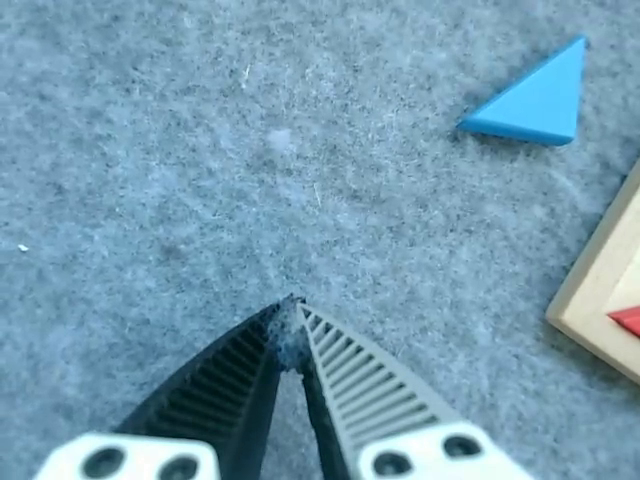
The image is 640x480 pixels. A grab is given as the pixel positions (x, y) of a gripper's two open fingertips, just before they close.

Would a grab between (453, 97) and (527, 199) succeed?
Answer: No

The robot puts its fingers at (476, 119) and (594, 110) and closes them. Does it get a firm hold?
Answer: No

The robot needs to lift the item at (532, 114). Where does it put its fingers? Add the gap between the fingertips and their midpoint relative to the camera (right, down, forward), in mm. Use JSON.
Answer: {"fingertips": [[490, 53], [581, 176]], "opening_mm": 47, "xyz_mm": [66, -39, 138]}

